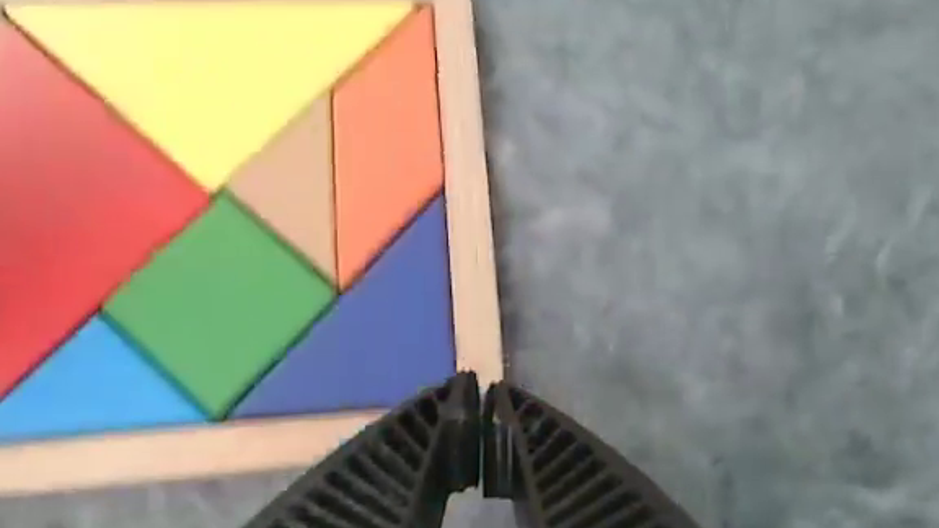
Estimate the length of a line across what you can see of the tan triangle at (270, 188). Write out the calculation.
Physical size ~ 2.3 cm
Edges: (230, 189), (331, 187)
Apparent size = sqrt((331 - 230)**2 + (189 - 187)**2) = 101 px
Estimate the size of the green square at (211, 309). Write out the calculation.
Physical size ~ 3.7 cm
Edges: (159, 364), (279, 240)
Apparent size = sqrt((279 - 159)**2 + (364 - 240)**2) = 173 px
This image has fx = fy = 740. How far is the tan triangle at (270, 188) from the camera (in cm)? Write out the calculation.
Depth = focal length * physical size / apparent size = 740 * 2.3 / 101 = 16.9 cm
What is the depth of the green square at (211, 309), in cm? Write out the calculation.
Depth = focal length * physical size / apparent size = 740 * 3.7 / 173 = 15.8 cm
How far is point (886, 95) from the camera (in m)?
0.205
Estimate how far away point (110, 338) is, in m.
0.160
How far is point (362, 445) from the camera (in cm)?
10.6
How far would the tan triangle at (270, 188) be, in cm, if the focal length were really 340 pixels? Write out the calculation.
Depth = focal length * physical size / apparent size = 340 * 2.3 / 101 = 7.7 cm
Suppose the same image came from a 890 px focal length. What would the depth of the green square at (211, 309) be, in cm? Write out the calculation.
Depth = focal length * physical size / apparent size = 890 * 3.7 / 173 = 19.0 cm
